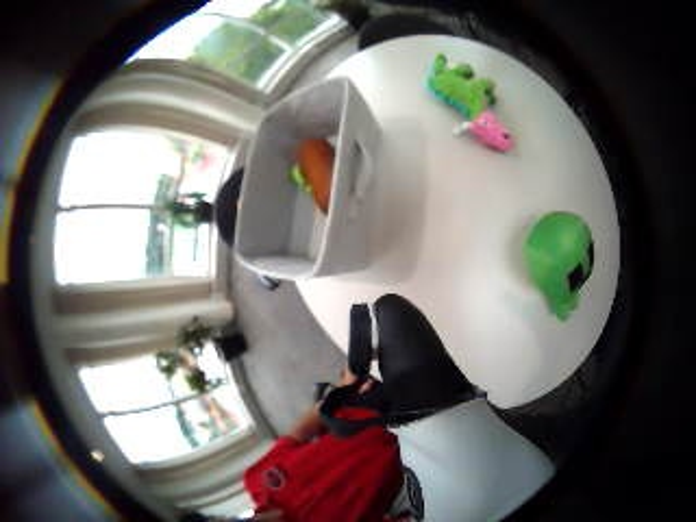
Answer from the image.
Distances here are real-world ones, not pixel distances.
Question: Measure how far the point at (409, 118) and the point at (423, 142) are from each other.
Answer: around 2.6 inches

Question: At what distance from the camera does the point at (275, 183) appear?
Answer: around 15.8 inches

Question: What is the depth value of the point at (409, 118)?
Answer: around 10.1 inches

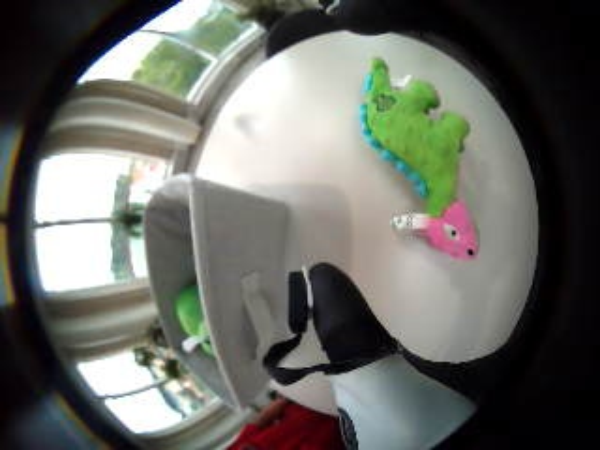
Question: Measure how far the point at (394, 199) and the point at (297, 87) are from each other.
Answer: around 10.6 inches

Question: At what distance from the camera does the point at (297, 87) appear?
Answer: around 8.9 inches

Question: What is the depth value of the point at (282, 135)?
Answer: around 9.6 inches

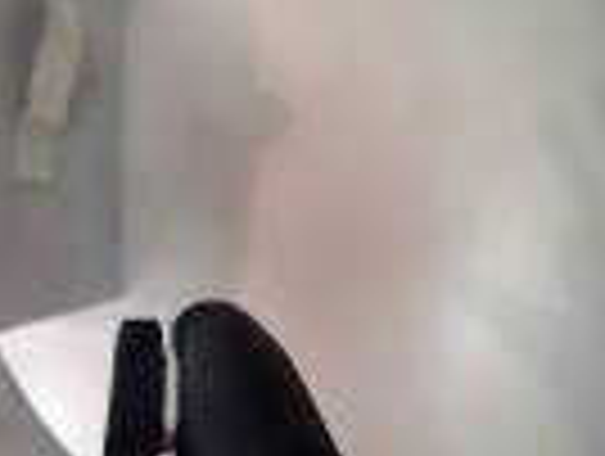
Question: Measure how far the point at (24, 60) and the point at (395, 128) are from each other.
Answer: around 8.3 inches

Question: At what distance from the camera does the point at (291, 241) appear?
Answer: around 8.9 inches

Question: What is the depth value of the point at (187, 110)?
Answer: around 9.0 inches

